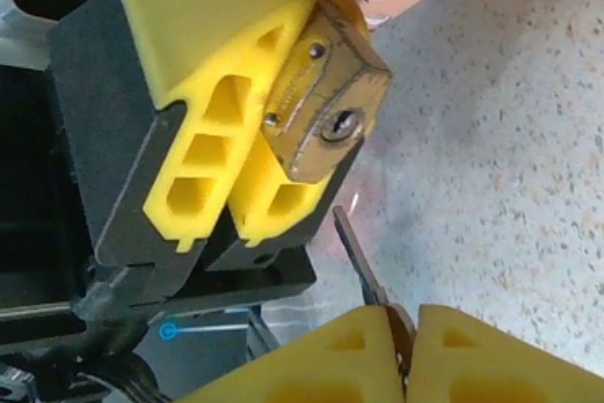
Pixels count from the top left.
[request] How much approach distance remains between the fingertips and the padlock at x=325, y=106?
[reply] 4.1cm.
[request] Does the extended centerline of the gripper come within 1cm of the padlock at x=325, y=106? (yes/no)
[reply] No.
